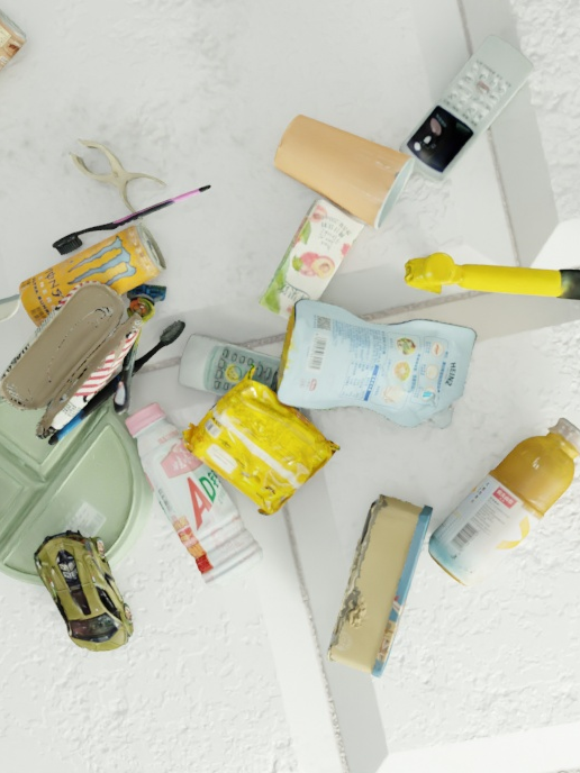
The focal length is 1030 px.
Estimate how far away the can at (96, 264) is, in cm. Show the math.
Endpoints: (25, 310), (157, 243)
Physical size ≈ 15.3 cm
Apparent size = √((157 - 25)² + (310 - 243)²) = 148 px
Depth = focal length · physical size / apparent size = 1030 · 15.3 / 148 = 106.5 cm
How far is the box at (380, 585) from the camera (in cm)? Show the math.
Endpoints: (403, 500), (350, 667)
Physical size ≈ 17.5 cm
Apparent size = √((403 - 350)² + (667 - 500)²) = 175 px
Depth = focal length · physical size / apparent size = 1030 · 17.5 / 175 = 103.0 cm
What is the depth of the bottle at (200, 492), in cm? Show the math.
Endpoints: (143, 409), (233, 568)
Physical size ≈ 18.9 cm
Apparent size = √((233 - 143)² + (568 - 409)²) = 183 px
Depth = focal length · physical size / apparent size = 1030 · 18.9 / 183 = 106.4 cm
